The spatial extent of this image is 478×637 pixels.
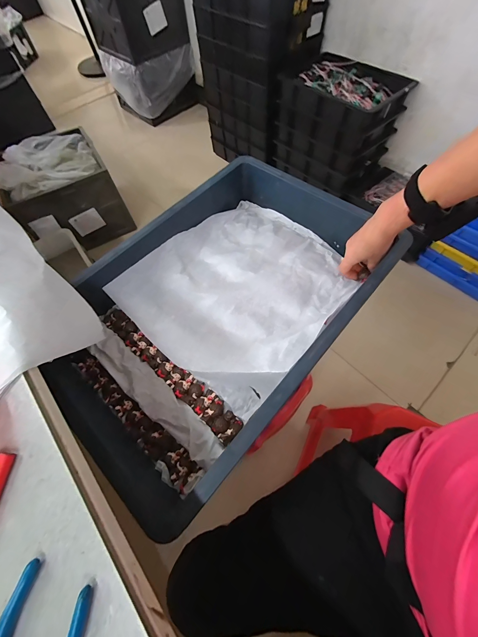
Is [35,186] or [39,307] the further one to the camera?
[35,186]

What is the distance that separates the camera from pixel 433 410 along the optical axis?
0.905 metres

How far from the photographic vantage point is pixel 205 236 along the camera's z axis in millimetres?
598

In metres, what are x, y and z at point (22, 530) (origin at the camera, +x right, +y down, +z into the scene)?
(-0.160, 0.157, 0.196)

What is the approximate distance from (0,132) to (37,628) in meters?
2.446

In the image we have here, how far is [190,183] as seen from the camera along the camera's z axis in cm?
184.0

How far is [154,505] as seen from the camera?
12.60 inches

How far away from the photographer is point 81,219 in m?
1.193

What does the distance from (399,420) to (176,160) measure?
1.998m

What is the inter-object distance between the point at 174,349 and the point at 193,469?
0.191 meters

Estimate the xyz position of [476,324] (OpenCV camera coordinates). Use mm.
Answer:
(953, 25, 1059)

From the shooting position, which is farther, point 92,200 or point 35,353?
point 92,200

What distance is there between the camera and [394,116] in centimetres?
102.7

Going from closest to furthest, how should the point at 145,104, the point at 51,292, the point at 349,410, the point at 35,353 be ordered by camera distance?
the point at 35,353 < the point at 51,292 < the point at 349,410 < the point at 145,104

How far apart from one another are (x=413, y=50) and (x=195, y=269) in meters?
1.234

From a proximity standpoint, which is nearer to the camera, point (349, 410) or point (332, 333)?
point (332, 333)

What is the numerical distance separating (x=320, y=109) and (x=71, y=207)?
43.59 inches

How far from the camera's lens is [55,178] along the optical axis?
1111mm

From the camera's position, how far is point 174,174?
181.1 cm

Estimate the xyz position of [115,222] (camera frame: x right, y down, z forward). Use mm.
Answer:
(-597, -464, 1276)

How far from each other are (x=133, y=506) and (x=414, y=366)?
3.499 ft

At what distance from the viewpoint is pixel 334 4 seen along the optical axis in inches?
41.00

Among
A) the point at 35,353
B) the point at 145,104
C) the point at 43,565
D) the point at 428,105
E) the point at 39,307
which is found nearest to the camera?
the point at 43,565
